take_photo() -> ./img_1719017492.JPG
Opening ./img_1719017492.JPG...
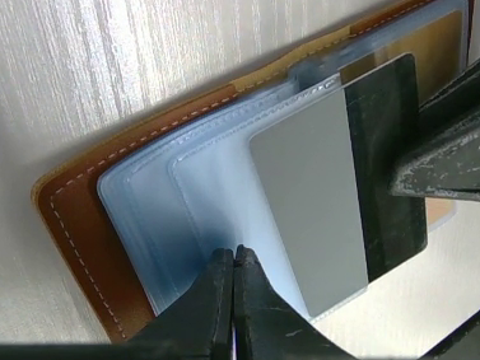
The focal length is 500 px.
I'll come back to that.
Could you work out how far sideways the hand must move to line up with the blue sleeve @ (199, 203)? 9 mm to the left.
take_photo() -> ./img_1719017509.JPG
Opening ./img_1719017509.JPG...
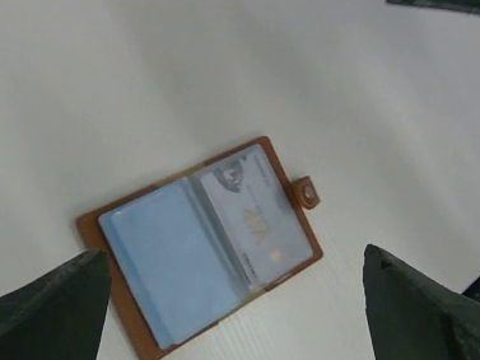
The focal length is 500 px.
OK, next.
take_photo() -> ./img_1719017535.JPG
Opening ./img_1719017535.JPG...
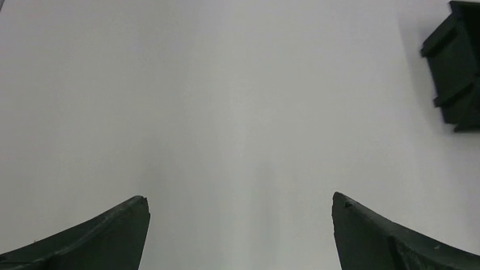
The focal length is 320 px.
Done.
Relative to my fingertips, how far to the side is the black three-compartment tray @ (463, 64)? 303 mm to the right.
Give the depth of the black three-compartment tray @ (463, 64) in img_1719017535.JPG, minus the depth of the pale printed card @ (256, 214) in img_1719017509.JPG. 64 mm.
